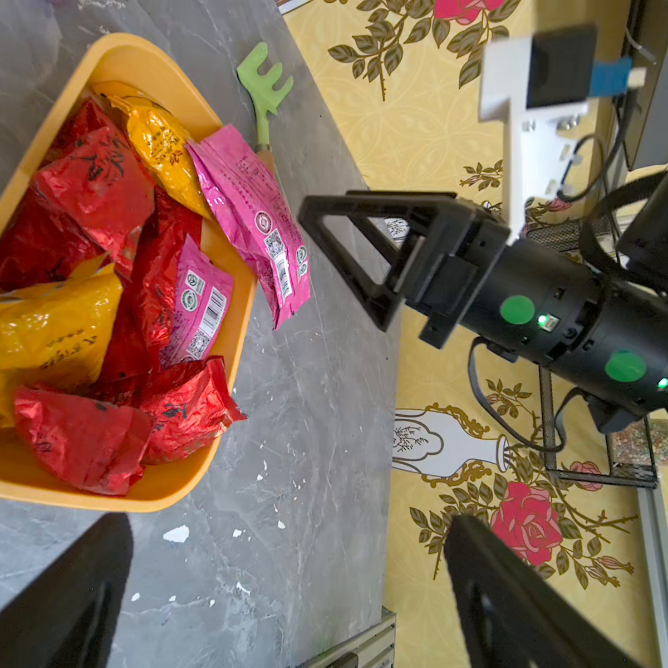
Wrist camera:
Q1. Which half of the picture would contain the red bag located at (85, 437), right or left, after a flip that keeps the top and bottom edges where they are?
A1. right

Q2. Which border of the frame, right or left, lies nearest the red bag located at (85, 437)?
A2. left

